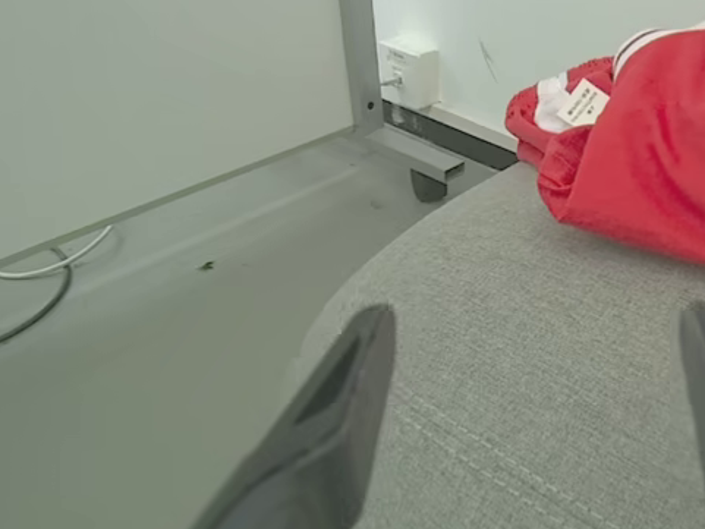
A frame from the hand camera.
As seen in the photo, which lies farther from the camera: the point at [655, 456] or the point at [305, 192]? Answer: the point at [305, 192]
Which object, the point at [635, 74] or the point at [343, 224], has more distance to the camera? Answer: the point at [343, 224]
Find the distance between the point at [472, 510] and the camera. (in millimeters) Answer: 258 mm
Compute the norm of the vector from the point at [305, 192] to the point at [655, 456]. (in millimeters) Answer: 946 mm
how much further back is the point at [358, 195] compared to the point at [655, 481]
(in millimeters) Answer: 901 mm
